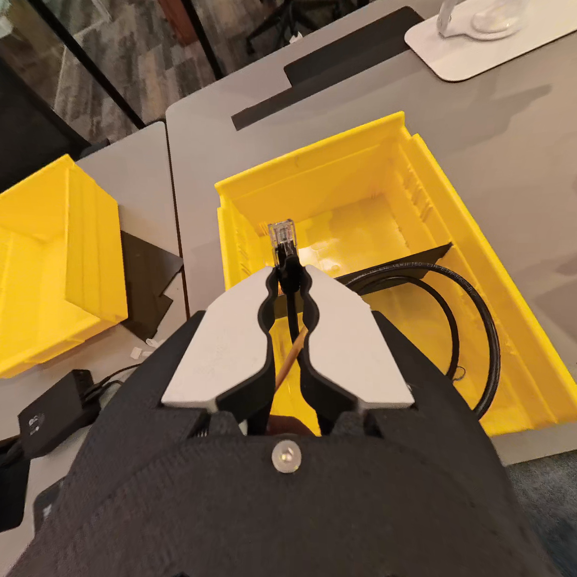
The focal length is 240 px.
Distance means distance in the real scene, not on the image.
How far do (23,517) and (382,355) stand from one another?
0.54m

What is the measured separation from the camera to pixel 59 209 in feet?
1.50

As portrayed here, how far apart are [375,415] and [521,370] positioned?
0.613ft

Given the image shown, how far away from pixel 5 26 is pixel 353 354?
13.376ft

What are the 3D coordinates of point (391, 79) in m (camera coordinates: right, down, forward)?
(0.171, -0.349, 0.404)

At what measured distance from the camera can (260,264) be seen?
1.062 feet

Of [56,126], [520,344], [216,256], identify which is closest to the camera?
[520,344]

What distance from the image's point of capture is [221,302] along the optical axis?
0.10m

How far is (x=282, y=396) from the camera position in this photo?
0.848 ft

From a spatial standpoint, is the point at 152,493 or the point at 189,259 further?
the point at 189,259

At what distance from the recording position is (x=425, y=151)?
0.22m

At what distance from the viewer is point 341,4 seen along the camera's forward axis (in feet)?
5.50

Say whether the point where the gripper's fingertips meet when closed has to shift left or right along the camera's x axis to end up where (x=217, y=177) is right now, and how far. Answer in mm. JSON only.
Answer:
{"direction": "left", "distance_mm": 127}

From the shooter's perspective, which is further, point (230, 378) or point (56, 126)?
point (56, 126)

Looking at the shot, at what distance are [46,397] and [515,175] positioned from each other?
693mm

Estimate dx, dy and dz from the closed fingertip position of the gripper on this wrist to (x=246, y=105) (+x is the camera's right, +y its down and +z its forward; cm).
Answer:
(-8.4, -35.0, 33.5)

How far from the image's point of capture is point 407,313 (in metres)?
0.27

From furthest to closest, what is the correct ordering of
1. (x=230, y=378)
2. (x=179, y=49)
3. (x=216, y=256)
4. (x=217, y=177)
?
(x=179, y=49) > (x=217, y=177) > (x=216, y=256) > (x=230, y=378)

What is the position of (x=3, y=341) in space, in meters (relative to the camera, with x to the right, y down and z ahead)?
(-0.443, 0.082, 0.376)

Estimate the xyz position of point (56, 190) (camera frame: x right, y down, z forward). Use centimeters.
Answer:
(-41.1, -17.4, 42.8)

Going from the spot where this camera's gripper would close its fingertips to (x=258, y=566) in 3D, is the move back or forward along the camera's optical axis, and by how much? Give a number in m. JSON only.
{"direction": "back", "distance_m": 0.106}

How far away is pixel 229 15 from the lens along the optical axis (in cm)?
203.5

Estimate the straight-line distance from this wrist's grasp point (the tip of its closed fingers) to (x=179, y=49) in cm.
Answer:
292.6

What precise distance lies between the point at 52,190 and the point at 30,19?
3.92 m

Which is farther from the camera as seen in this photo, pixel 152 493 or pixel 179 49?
pixel 179 49

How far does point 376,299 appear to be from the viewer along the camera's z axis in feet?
0.94

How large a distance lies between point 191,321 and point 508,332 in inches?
8.61
